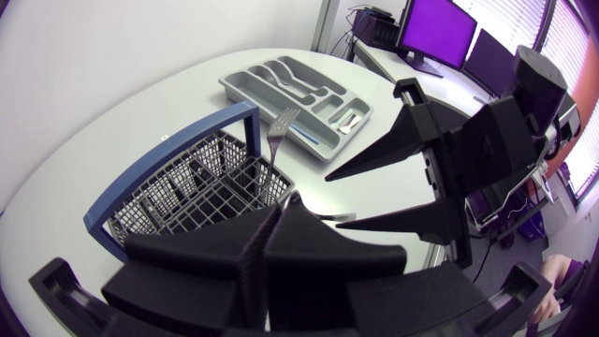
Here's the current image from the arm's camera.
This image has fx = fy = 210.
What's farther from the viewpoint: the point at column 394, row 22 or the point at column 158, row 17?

point at column 394, row 22

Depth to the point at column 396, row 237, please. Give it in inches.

14.1

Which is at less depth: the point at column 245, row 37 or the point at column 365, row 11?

point at column 245, row 37

